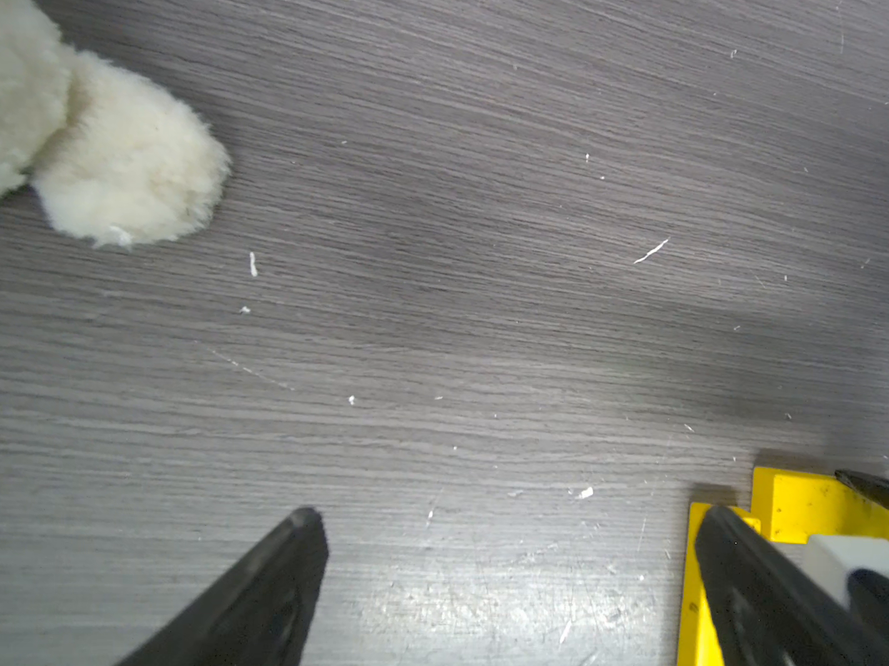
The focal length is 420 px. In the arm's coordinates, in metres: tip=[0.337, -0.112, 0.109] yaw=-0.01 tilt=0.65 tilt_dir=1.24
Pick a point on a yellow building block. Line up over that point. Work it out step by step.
Yellow building block: at (803, 505)
Spot straight below the gripper: (450, 450)
Offset right in the image ≈ 0.169 m
Offset up in the image ≈ -0.030 m
Image right, in the arm's axes = (cos(yaw), sin(yaw)) = (cos(-0.01), sin(-0.01)) = (1.000, -0.010)
Image up, in the arm's axes = (-sin(yaw), cos(yaw)) = (0.010, 1.000)
Move = offset right · image right + offset up · image up = 0.169 · (1.000, -0.010) + (-0.030) · (0.010, 1.000) = (0.169, -0.032) m
Goal = tip + move = (0.337, -0.112) + (0.169, -0.032) = (0.506, -0.144) m
Length of the move = √(0.169² + (-0.032)²) = 0.172 m
Already lined up (within 0.02 m)? 0.172 ≥ 0.02, so no
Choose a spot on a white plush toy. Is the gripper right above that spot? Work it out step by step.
White plush toy: at (7, 102)
Spot straight below the gripper: (450, 450)
Offset right in the image ≈ -0.136 m
Offset up in the image ≈ 0.107 m
Image right, in the arm's axes = (cos(yaw), sin(yaw)) = (cos(-0.01), sin(-0.01)) = (1.000, -0.010)
Image up, in the arm's axes = (-sin(yaw), cos(yaw)) = (0.010, 1.000)
Move = offset right · image right + offset up · image up = -0.136 · (1.000, -0.010) + 0.107 · (0.010, 1.000) = (-0.135, 0.108) m
Goal = tip + move = (0.337, -0.112) + (-0.135, 0.108) = (0.202, -0.004) m
Length of the move = √((-0.135)² + 0.108²) = 0.173 m
Lined up (within 0.02 m)? 0.173 ≥ 0.02, so no
